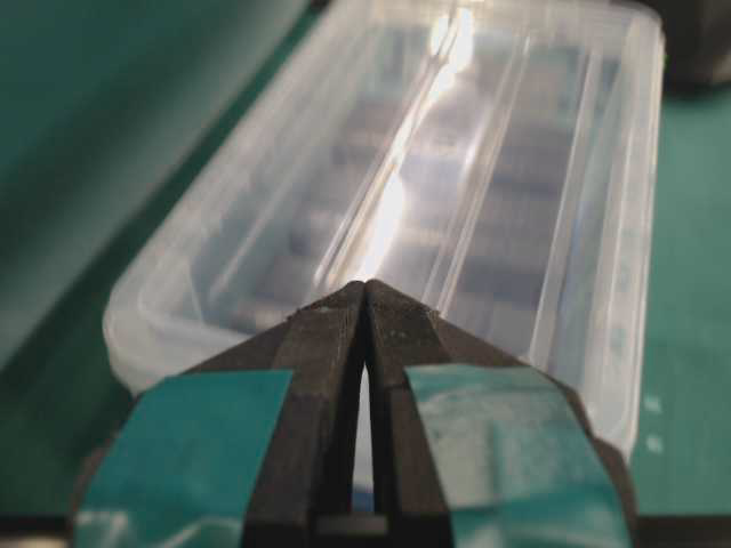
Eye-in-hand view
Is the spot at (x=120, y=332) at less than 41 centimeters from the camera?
Yes
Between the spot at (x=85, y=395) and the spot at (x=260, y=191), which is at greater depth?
The spot at (x=85, y=395) sits farther back.
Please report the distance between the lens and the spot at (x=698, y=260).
51.3 centimeters from the camera.
